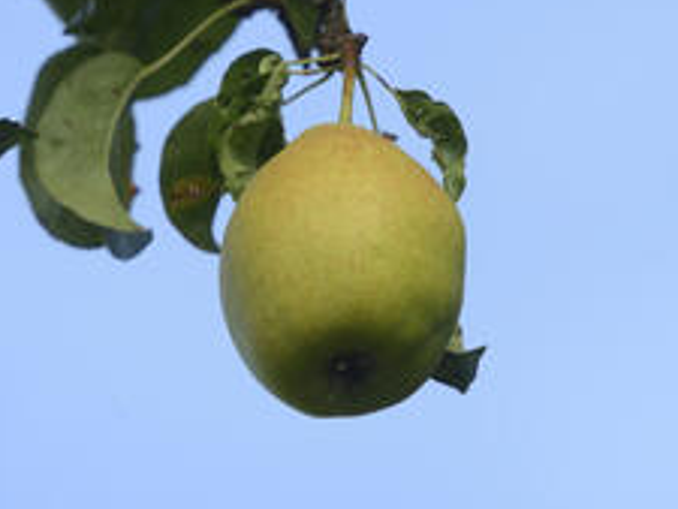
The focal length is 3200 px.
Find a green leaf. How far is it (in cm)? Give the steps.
Pixel: (34, 185)
Edge pixels: (52, 55), (88, 248)
Apparent span = sqrt((88 - 52)^2 + (248 - 55)^2) = 196 px
Actual span ≈ 6.0 cm
Distance from the camera = focal length * actual span / apparent span = 3200 * 6.0 / 196 = 98.0 cm
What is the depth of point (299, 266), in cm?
82.0
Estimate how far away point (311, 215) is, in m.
0.823
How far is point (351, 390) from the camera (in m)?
0.841
